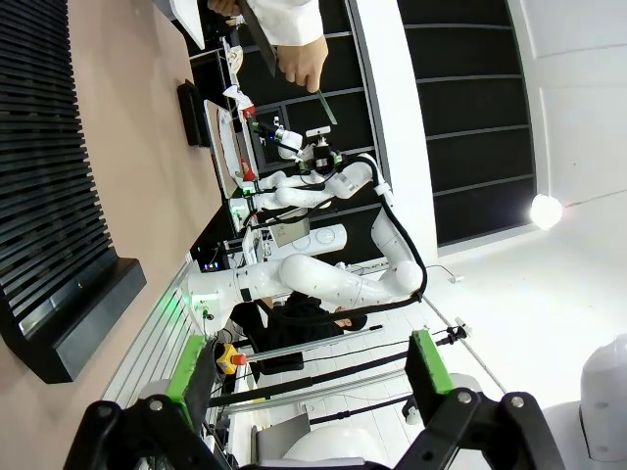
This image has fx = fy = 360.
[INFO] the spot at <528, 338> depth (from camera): 330.7cm
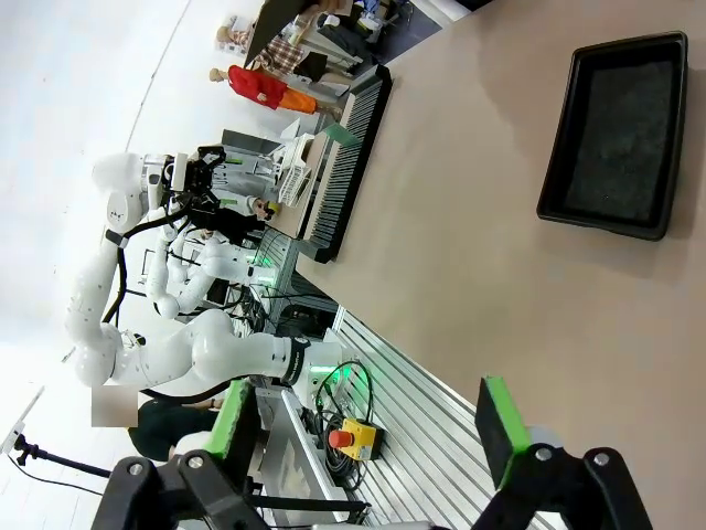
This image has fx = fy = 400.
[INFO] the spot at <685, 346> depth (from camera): 20.8cm
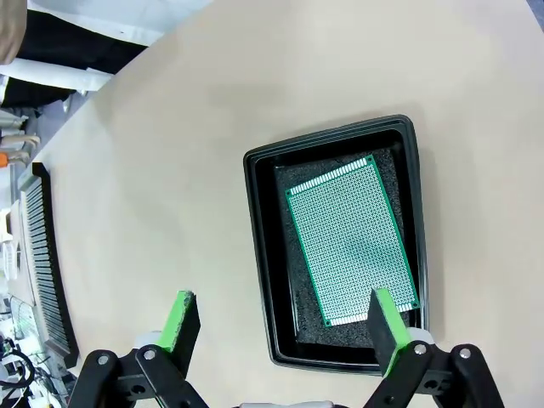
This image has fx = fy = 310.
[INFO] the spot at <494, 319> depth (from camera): 18.6cm
